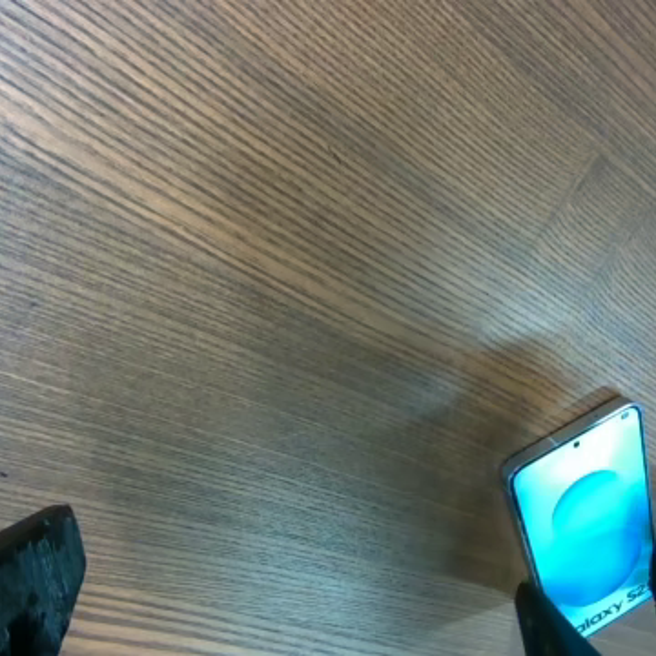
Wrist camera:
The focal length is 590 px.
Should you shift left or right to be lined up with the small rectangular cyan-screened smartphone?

The lateral correction needed for the small rectangular cyan-screened smartphone is to the right.

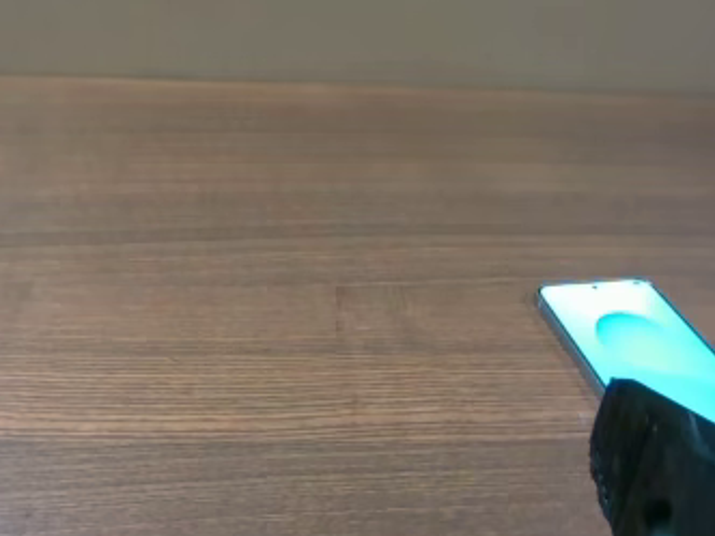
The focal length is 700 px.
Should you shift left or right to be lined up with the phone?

The lateral correction needed for the phone is to the right.

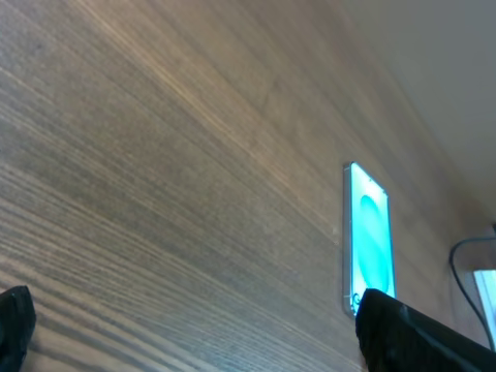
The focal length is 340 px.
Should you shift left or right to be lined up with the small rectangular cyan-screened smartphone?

The lateral correction needed for the small rectangular cyan-screened smartphone is to the right.

